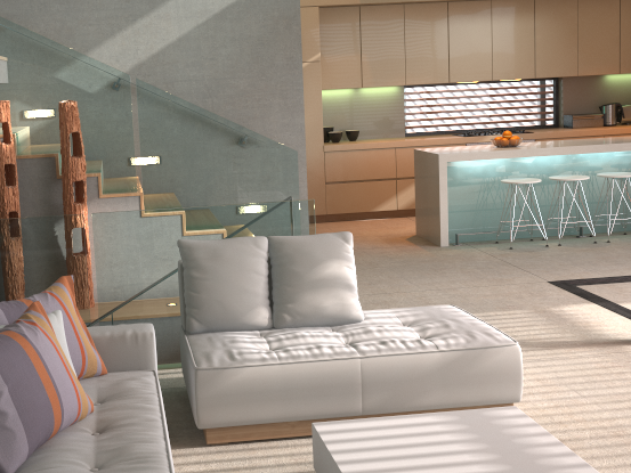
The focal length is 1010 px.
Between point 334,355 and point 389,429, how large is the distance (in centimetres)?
65

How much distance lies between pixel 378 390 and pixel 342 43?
24.6ft

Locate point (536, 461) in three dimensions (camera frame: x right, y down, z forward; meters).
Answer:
(0.82, 0.84, 3.89)

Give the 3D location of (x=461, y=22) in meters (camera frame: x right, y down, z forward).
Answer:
(1.70, -2.51, 11.98)

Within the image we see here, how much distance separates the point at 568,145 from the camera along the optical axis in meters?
10.2

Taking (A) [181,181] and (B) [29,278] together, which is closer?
(B) [29,278]

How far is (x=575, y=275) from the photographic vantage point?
8.43 meters

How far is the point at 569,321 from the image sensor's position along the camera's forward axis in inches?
273

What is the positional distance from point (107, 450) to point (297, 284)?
76.2 inches

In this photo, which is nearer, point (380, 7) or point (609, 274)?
point (609, 274)

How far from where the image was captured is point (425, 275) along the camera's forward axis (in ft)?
28.3

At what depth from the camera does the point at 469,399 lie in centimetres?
495

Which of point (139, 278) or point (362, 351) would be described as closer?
point (362, 351)

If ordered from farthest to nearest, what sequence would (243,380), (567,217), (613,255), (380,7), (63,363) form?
1. (380,7)
2. (567,217)
3. (613,255)
4. (243,380)
5. (63,363)

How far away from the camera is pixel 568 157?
10.2m

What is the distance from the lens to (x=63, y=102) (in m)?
7.49

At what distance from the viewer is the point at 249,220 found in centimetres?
601

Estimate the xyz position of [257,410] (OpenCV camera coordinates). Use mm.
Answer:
(-275, 817, 4742)

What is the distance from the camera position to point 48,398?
3653 millimetres

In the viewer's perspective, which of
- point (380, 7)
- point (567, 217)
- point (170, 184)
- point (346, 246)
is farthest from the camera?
point (380, 7)

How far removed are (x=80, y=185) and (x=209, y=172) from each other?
104 centimetres

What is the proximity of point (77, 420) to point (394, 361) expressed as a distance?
5.29 feet

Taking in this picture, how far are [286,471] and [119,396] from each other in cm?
81
